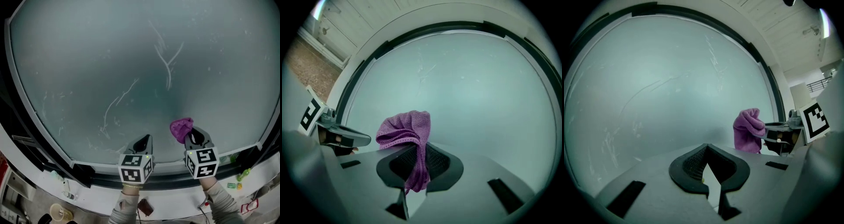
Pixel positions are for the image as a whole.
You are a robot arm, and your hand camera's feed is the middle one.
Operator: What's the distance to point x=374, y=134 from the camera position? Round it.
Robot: Maybe 24cm.
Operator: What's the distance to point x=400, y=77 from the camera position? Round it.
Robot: Maybe 29cm.
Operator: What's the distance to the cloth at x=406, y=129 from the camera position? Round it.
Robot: Maybe 10cm.
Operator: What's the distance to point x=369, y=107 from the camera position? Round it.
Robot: Maybe 32cm.
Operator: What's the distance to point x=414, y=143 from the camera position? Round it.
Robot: Maybe 9cm.
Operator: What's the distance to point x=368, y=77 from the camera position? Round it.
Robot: Maybe 53cm.
